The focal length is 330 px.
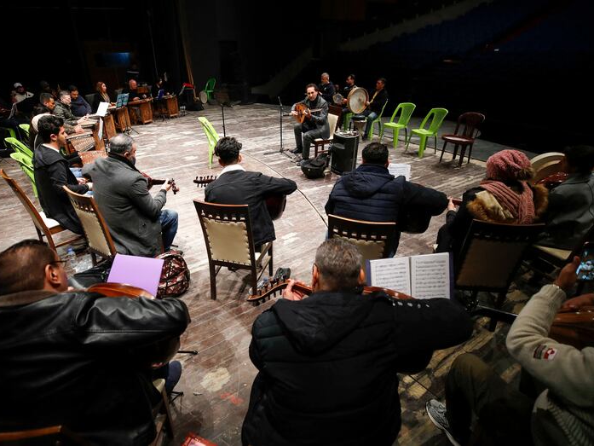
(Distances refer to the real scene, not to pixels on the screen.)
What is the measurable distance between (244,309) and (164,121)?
8.68m

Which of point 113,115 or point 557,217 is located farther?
point 113,115

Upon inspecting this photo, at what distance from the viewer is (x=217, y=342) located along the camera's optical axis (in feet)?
8.21

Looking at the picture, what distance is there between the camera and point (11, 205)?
4.67 meters

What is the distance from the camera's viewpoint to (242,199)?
2636mm

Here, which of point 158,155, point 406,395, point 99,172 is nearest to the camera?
point 406,395

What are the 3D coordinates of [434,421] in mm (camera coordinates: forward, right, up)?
(1960, 798, -1159)

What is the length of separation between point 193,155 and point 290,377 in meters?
6.15

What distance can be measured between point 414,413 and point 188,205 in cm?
371

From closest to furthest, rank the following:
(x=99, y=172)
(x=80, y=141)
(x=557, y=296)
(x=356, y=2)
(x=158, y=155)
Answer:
(x=557, y=296) < (x=99, y=172) < (x=80, y=141) < (x=158, y=155) < (x=356, y=2)

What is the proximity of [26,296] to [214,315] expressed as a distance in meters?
1.72

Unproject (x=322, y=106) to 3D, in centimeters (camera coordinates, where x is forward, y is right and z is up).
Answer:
(645, 49, 226)

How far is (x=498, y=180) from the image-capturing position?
98.6 inches

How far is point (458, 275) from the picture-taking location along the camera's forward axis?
2542mm

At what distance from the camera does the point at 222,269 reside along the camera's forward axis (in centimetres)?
335

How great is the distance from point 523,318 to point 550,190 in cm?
217

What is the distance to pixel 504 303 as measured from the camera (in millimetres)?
2977

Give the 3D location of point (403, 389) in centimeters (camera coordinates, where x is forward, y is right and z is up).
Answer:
(219, 69, -109)

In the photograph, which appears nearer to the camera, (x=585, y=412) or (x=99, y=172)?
(x=585, y=412)

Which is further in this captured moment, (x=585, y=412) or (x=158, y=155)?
(x=158, y=155)

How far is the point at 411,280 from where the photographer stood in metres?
1.82

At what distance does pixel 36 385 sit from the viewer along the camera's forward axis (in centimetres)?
109

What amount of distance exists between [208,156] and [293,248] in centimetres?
368
